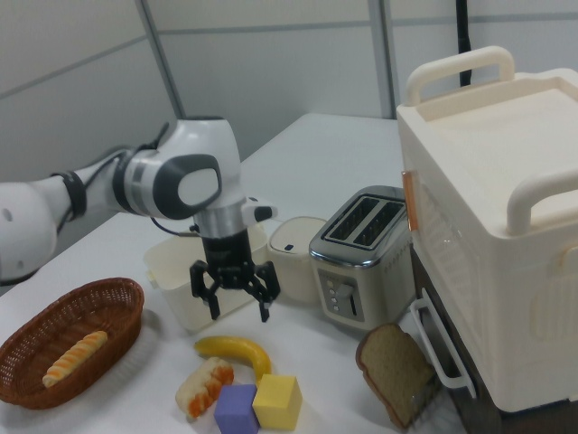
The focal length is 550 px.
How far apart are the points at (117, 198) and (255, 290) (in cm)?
26.1
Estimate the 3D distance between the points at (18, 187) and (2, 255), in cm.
8.4
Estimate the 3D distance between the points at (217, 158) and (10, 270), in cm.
31.9
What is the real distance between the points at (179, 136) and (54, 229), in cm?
22.6
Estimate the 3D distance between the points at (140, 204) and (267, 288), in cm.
24.9
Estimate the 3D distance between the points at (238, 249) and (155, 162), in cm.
19.9
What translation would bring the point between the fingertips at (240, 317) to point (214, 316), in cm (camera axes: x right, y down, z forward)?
-4.5, -0.1, 0.3
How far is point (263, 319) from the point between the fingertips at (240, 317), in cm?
4.8
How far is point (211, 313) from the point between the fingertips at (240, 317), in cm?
5.0
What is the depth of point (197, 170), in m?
0.74
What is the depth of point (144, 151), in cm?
77.4
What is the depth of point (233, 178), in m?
0.81
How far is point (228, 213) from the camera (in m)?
0.82
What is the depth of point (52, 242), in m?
0.61
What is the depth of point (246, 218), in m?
0.84
